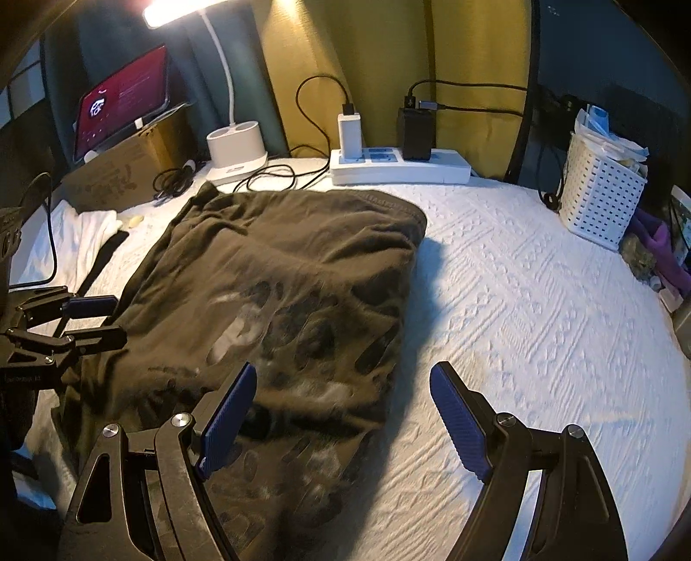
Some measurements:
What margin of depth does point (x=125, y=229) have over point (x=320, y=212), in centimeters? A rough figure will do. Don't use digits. Eight centimetres
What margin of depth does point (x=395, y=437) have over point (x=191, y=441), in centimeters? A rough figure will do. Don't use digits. Seven centimetres
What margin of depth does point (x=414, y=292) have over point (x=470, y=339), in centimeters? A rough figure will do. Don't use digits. Three centimetres
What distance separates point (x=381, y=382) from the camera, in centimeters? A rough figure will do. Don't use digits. Fourteen centimetres
